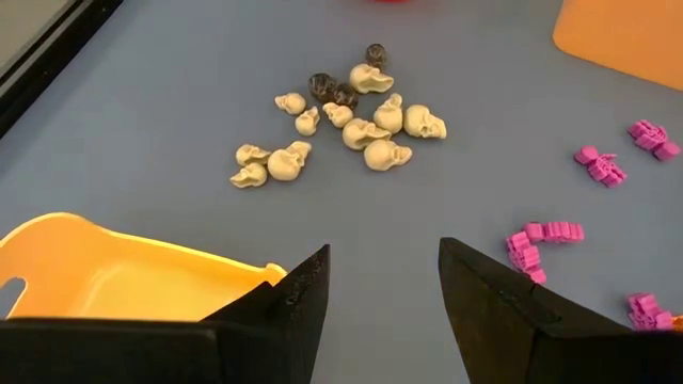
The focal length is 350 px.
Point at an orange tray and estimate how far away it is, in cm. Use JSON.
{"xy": [98, 272], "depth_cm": 21.1}
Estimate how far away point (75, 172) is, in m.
0.248
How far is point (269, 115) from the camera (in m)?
0.270
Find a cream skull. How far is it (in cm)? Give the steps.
Position in the image: (423, 126)
Edges: (403, 120), (443, 122)
Size in the image = √((443 − 403)² + (122 − 120)²) = 40 px
Physical size ≈ 2.9 cm
Distance = focal length × physical size / size in the image = 350 × 2.9 / 40 = 25.4 cm
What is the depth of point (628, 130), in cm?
27.0
